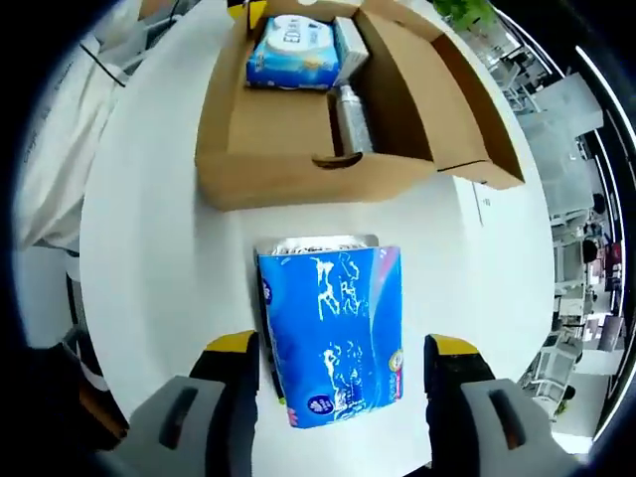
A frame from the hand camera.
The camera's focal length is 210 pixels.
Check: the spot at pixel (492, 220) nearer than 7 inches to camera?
No
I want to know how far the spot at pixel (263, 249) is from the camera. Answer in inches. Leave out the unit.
7.0
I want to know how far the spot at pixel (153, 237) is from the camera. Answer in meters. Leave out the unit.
0.143
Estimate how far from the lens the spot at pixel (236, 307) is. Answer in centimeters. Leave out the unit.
16.2
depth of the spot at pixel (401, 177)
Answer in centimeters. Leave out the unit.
14.3
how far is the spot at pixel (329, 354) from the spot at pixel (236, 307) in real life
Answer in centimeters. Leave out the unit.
9.1
